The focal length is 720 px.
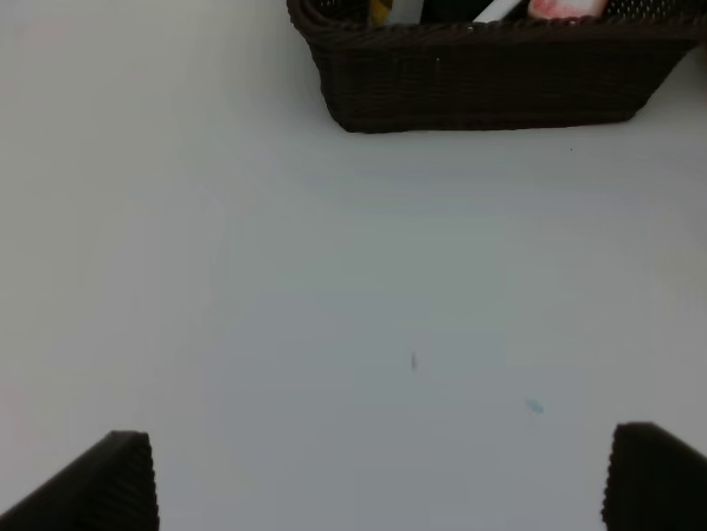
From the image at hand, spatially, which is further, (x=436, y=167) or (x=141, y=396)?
(x=436, y=167)

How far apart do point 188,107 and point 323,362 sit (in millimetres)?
239

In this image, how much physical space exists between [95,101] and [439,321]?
305 millimetres

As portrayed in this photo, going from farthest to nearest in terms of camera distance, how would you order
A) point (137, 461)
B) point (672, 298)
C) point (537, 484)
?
point (672, 298), point (537, 484), point (137, 461)

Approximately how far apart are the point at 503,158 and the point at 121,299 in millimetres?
278

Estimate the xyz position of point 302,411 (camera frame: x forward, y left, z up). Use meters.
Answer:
(0.387, 0.027, -0.079)

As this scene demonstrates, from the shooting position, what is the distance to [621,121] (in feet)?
1.76

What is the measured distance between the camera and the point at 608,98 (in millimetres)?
488

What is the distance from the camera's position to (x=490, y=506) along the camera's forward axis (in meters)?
0.36

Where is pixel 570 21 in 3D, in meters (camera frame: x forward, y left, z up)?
(0.420, -0.125, 0.141)

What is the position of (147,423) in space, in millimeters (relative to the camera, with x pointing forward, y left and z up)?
(380, 108, -83)

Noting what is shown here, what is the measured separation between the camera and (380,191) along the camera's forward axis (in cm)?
49.2

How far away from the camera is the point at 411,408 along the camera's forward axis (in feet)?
1.28

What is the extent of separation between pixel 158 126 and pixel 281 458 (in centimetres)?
27.0

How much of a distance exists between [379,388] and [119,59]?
1.129ft

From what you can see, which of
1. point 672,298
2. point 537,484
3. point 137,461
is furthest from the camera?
point 672,298

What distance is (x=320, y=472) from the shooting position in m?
0.37

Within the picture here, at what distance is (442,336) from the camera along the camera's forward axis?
0.42m

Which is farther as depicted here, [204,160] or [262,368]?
[204,160]

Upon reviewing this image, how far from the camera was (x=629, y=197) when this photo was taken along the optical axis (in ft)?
1.62

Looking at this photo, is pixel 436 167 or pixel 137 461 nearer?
pixel 137 461

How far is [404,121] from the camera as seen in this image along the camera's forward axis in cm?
50.9

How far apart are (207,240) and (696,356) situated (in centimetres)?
30.2
